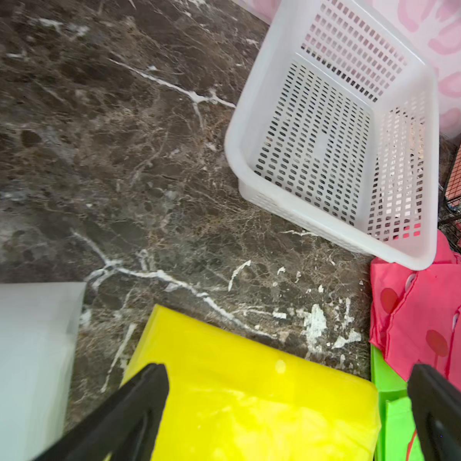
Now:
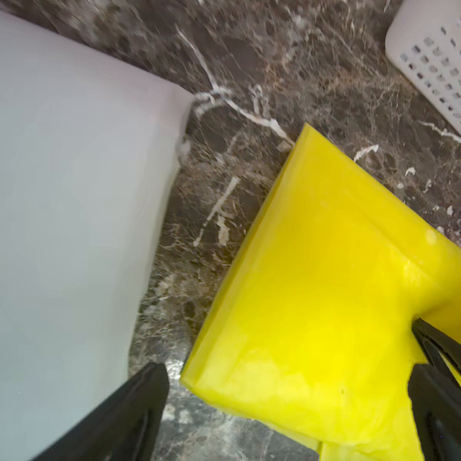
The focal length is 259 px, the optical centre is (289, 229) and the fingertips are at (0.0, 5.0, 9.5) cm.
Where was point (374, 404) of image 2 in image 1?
out of view
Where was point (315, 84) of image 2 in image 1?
[191, 233]
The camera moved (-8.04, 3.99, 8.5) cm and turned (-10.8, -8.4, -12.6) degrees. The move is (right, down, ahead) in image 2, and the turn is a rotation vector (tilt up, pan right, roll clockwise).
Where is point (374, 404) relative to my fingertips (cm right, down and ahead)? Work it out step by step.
In image 1: out of view, so can't triangulate
Depth by eye ≈ 19.5 cm
Right of the camera ≈ 6.5 cm
Down from the camera ≈ 12.3 cm
From the fingertips = (right, down, depth) - fingertips = (6.5, 12.3, 19.5) - (0.0, 5.0, 9.5) = (6.5, 7.3, 10.0) cm
Would closing now pinch that exact spot? no
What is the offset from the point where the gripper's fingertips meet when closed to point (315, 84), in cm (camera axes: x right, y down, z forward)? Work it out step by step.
In image 1: (191, 233)
Lens distortion: small, but non-square pixels can throw off triangulation
Depth by eye ≈ 21.0 cm
Right of the camera ≈ 2.2 cm
Down from the camera ≈ -11.1 cm
From the fingertips = (right, down, depth) - fingertips = (2.2, -11.1, 21.0) - (0.0, 5.0, 9.5) = (2.2, -16.1, 11.5) cm
Would closing now pinch that exact spot? no
